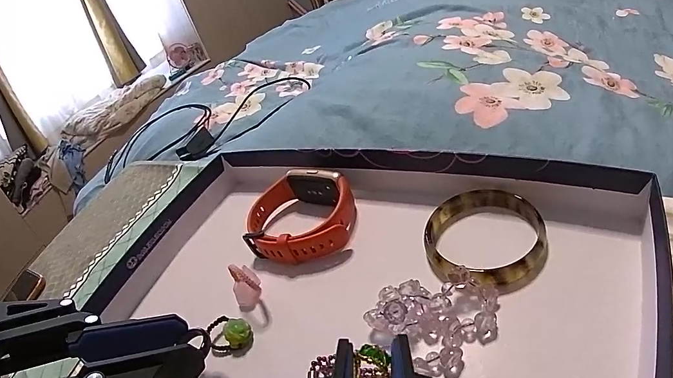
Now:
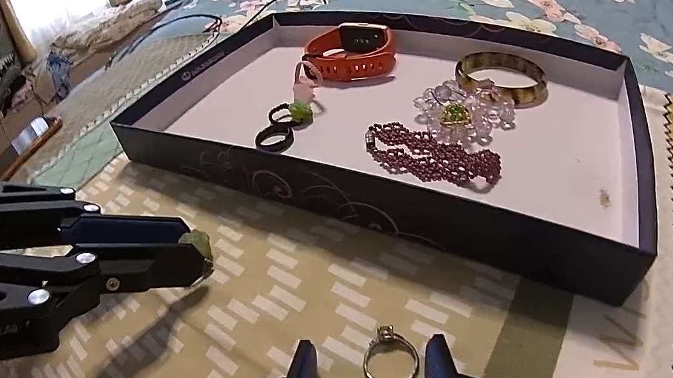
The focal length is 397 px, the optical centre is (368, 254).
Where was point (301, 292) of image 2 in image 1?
out of view
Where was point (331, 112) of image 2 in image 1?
[277, 324]
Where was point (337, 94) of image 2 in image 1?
[286, 287]
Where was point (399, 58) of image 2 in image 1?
[362, 210]
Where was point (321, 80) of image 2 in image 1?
[270, 263]
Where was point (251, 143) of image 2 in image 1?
hidden
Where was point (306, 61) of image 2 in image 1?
[248, 241]
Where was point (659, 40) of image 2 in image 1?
out of view
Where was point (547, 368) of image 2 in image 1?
out of view
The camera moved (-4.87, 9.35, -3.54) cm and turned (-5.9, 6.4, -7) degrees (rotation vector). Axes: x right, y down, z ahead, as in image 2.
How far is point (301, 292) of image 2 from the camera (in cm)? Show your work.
In image 1: out of view, so can't triangulate
Depth by eye: about 15.0 cm
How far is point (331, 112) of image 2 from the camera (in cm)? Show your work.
In image 1: (277, 324)
Lens distortion: too large to triangulate
Depth by eye: about 22.8 cm
